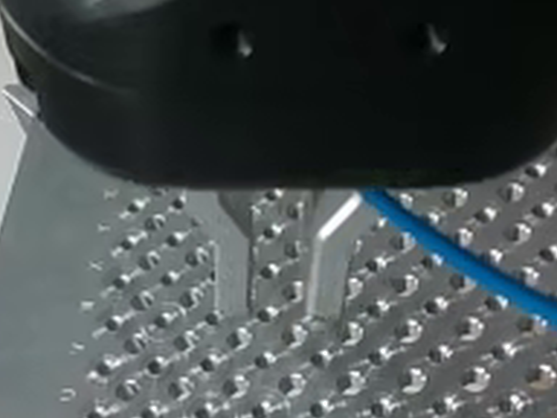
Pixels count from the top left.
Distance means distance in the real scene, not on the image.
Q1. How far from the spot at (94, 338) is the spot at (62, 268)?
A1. About 1.6 in, straight-line.

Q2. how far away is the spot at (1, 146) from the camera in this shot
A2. Close to 57.6 in.

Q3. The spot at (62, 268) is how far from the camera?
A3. The spot at (62, 268) sits about 14.0 in away.

